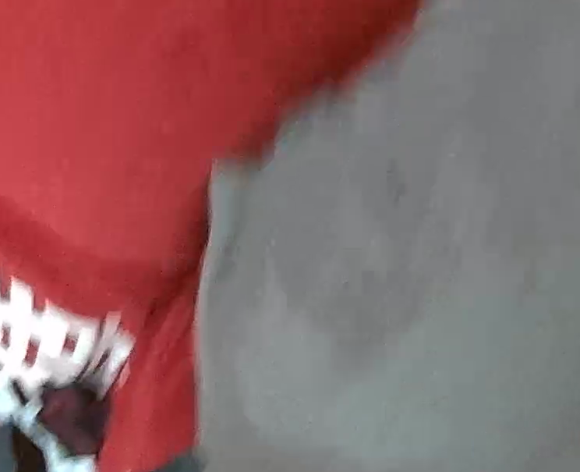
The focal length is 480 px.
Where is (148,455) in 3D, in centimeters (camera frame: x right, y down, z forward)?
(-19.1, 27.1, 55.3)

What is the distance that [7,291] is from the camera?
1.810ft

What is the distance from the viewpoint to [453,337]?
0.185 m

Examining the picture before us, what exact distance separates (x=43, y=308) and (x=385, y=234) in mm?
519

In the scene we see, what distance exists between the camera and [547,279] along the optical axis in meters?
0.154

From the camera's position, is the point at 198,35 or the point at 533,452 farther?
the point at 198,35

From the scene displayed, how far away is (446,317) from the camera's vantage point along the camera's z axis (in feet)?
0.626

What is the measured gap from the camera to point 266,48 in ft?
0.979

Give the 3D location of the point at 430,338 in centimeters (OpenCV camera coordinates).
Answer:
(6.0, 4.3, 19.5)

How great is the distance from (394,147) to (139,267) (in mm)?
372

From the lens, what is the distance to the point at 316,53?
0.317 meters

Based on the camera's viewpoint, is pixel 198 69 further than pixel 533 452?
Yes

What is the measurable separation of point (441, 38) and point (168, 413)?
0.492 metres

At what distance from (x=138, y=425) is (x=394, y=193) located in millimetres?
518

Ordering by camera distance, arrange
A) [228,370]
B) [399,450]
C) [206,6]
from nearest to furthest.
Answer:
[399,450]
[206,6]
[228,370]

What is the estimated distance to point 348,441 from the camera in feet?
0.735

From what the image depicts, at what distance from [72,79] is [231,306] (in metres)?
0.212

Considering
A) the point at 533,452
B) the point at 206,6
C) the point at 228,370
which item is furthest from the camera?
the point at 228,370

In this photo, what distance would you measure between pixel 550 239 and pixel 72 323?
0.609 metres

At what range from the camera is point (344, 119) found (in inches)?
11.75

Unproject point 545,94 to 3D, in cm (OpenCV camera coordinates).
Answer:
(10.1, -6.5, 17.4)

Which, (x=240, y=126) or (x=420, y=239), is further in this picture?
(x=240, y=126)

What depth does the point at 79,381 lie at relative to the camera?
741 millimetres
